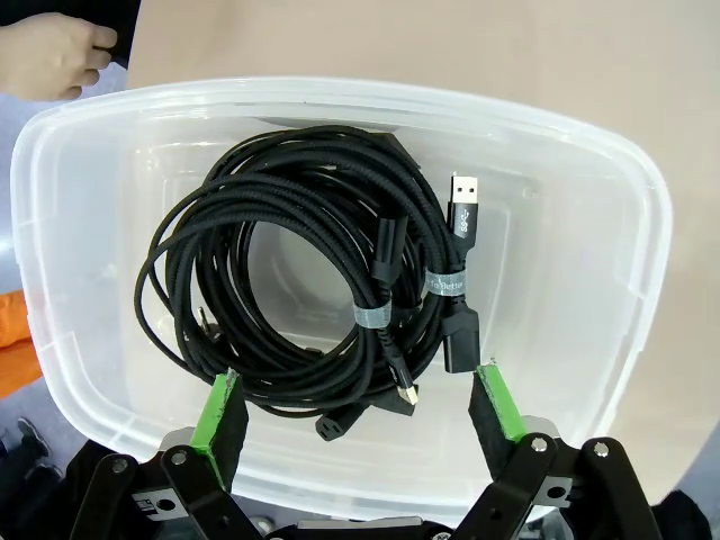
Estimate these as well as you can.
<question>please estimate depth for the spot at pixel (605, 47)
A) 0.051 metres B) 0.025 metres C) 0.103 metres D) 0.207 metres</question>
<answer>D</answer>
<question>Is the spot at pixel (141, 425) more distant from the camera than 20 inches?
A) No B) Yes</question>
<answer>A</answer>
